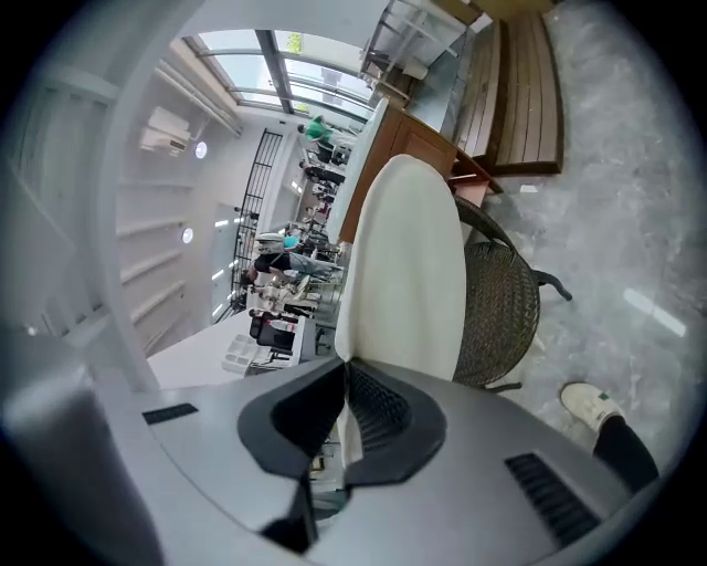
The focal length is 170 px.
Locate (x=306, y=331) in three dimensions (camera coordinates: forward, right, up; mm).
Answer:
(1060, -307, -343)

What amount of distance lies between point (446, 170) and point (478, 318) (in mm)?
627

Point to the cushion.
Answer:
(403, 266)

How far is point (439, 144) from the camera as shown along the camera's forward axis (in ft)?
1.794

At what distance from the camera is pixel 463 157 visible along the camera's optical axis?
1.945ft

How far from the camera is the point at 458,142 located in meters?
0.792

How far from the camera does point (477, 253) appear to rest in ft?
1.401

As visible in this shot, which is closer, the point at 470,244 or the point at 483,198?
the point at 470,244

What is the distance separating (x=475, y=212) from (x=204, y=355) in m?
4.888

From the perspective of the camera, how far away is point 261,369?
219.8 cm

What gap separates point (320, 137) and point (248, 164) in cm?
369.6

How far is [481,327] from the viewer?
36.3cm

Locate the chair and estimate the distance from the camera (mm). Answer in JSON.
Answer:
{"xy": [499, 311], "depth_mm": 328}

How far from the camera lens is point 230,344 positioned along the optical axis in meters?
3.584

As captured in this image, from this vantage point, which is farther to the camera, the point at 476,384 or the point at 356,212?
the point at 356,212

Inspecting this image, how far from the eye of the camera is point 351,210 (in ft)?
1.991

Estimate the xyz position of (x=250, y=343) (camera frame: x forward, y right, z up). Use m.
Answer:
(3.887, -2.734, -1.701)

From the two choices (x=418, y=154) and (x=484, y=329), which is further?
(x=418, y=154)

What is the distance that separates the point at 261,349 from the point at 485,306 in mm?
4720
